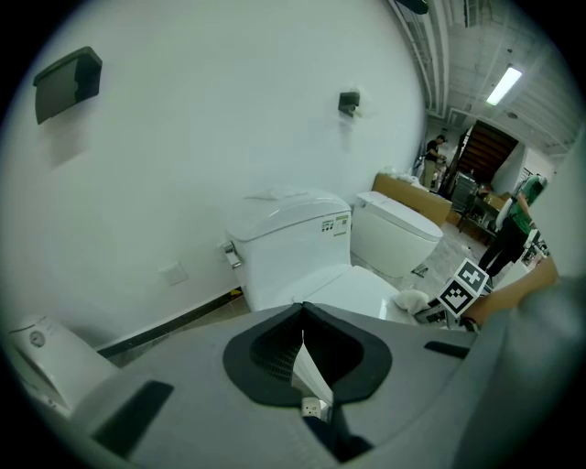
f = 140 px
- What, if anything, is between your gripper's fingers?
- There is a thin, pale object with a whitish end between the dark fingers.
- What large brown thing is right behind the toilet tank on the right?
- A cardboard box
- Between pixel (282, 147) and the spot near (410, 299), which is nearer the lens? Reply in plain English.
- Depth-wise, of the spot near (410, 299) and pixel (282, 147), the nearer is the spot near (410, 299).
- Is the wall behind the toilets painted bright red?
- No, it's white.
